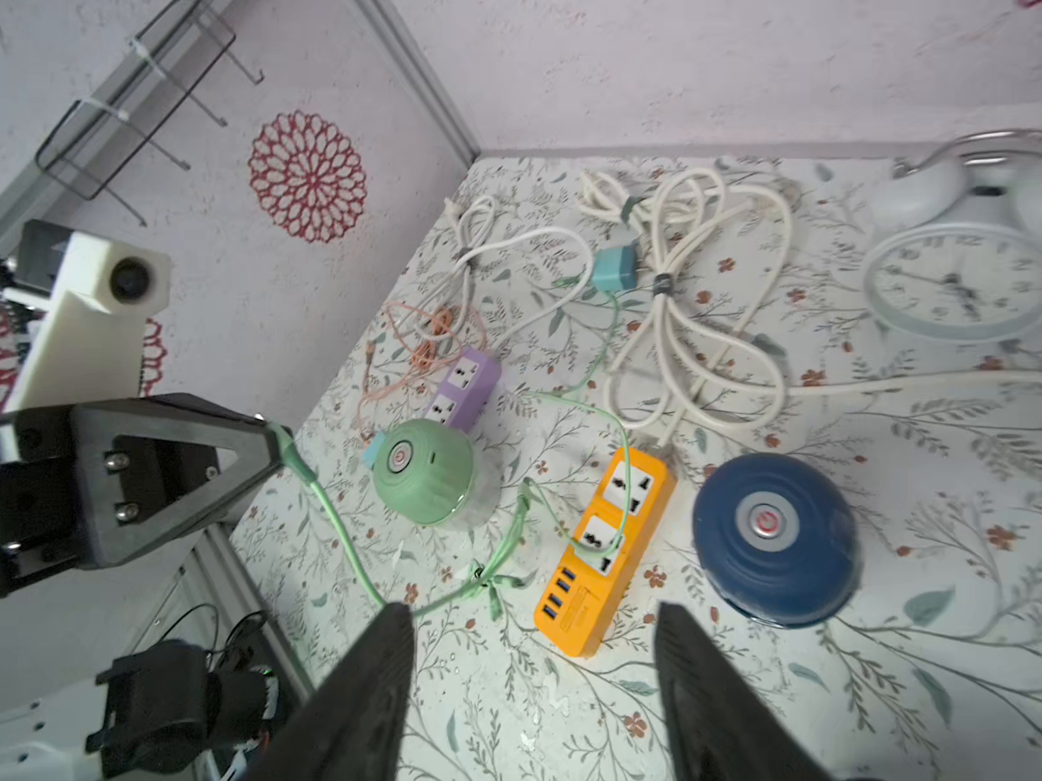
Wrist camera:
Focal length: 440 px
When handing tools across in bottom-to-top image order, which of the orange power strip at <588, 584> or the purple power strip at <471, 381> passes over first? The orange power strip
Scanning the photo bottom row first and moving up, which gets encountered later, the purple power strip at <471, 381> or the orange power strip at <588, 584>? The purple power strip
Does reaching the orange power strip at <588, 584> with the camera take a longer move than reaching the purple power strip at <471, 381>? No
